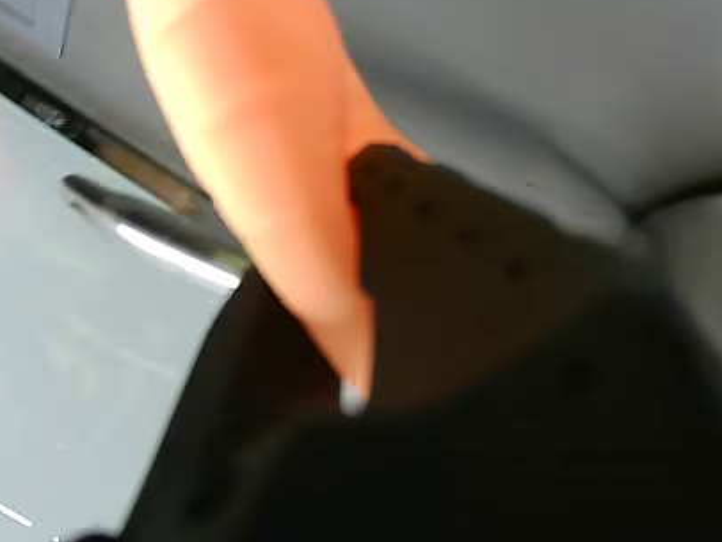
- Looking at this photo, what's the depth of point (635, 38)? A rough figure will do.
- about 23 centimeters
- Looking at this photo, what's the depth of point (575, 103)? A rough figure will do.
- about 28 centimeters
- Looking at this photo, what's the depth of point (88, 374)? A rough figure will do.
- about 52 centimeters
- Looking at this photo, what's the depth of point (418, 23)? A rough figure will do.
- about 28 centimeters
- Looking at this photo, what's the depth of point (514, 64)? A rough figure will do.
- about 28 centimeters
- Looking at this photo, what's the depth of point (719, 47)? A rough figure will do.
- about 22 centimeters
